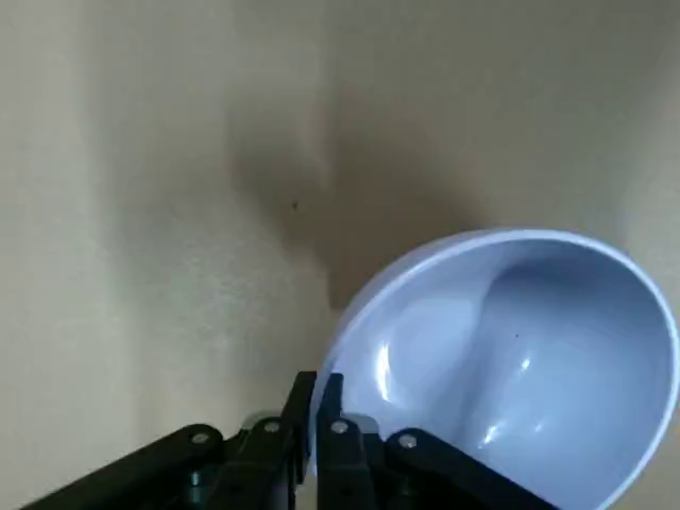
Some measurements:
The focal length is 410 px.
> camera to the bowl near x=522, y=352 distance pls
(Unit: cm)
18.3 cm.
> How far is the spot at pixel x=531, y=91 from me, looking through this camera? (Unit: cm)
It's about 16.5 cm away.
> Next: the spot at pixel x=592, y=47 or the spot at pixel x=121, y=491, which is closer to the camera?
Pretty sure it's the spot at pixel x=121, y=491.
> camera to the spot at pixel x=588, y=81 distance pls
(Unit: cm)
Its depth is about 16.4 cm.
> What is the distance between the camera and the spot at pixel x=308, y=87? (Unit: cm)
16.1 cm or so.
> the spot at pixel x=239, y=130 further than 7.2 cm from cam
yep
